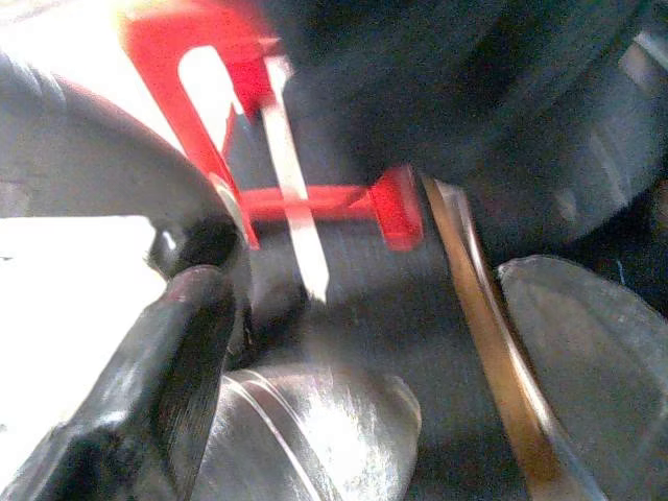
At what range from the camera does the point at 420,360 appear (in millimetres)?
667

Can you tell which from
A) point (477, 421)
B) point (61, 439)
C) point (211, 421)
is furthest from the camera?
point (477, 421)

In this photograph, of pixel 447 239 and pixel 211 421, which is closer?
pixel 211 421

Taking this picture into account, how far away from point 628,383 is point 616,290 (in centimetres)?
1.6

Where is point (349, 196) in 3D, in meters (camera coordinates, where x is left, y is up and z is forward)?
(-0.025, 0.084, 0.724)

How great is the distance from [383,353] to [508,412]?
199mm

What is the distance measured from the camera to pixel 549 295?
8.4cm

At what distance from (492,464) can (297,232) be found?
0.474m

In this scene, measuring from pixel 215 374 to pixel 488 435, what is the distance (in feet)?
2.106

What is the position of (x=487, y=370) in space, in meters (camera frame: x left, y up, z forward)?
(-0.231, -0.186, 0.633)

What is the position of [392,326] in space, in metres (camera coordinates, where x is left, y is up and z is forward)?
(-0.096, -0.131, 0.690)

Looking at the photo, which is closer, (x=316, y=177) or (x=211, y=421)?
(x=211, y=421)

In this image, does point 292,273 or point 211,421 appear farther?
point 292,273

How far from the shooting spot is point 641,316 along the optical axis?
6.5cm

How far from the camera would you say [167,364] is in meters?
0.064

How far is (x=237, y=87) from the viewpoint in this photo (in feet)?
2.534

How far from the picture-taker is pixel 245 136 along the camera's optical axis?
2.809 ft

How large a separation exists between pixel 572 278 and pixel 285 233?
27.44 inches

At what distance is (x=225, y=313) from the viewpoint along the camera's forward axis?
8.5 cm

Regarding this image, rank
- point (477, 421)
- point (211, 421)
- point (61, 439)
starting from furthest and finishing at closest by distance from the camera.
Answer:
point (477, 421), point (211, 421), point (61, 439)

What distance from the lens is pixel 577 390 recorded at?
0.076 meters

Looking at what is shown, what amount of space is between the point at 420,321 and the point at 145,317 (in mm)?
653

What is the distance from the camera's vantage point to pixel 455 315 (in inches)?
26.62
